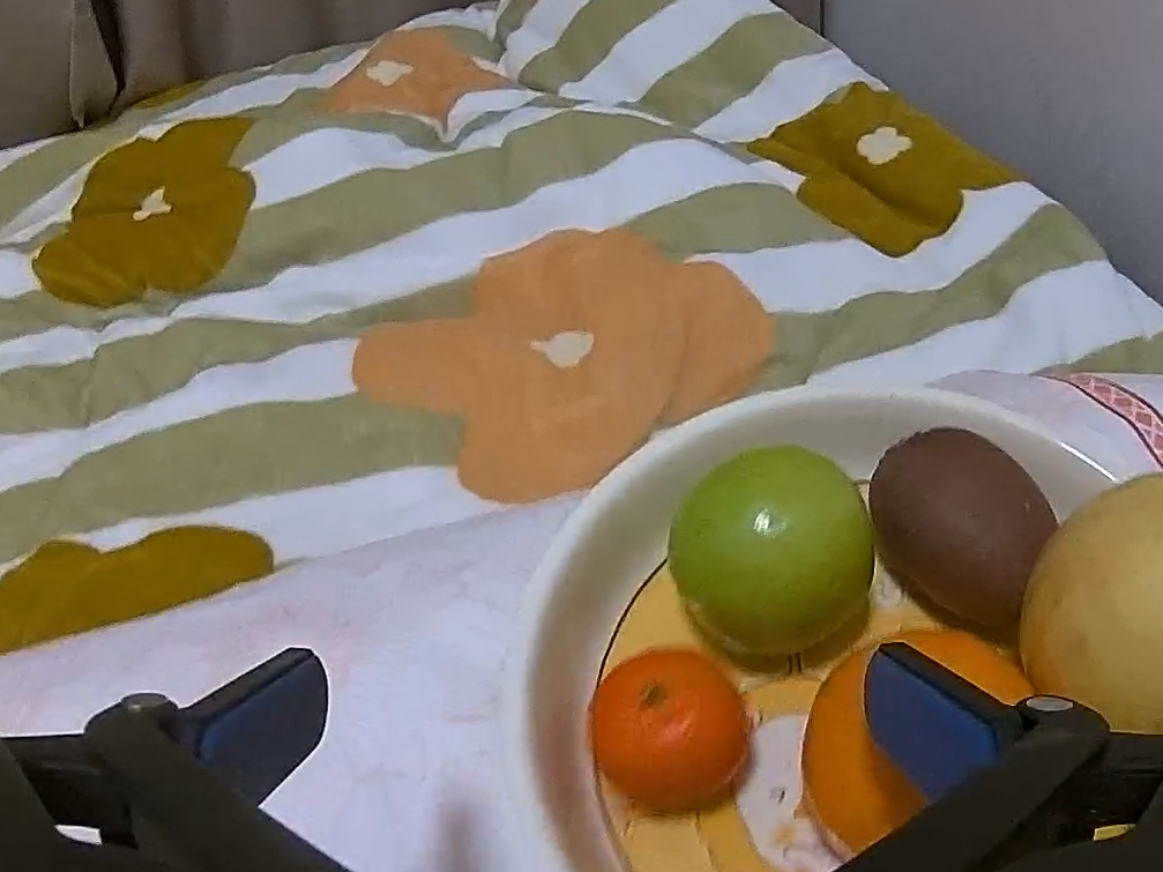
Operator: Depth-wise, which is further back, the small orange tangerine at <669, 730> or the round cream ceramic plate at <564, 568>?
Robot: round cream ceramic plate
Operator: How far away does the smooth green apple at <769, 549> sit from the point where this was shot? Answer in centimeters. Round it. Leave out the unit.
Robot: 20
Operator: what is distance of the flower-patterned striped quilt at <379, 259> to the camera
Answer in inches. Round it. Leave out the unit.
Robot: 26
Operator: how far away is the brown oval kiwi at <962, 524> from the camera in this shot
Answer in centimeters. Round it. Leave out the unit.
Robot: 22
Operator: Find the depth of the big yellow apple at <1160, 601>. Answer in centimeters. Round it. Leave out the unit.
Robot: 15
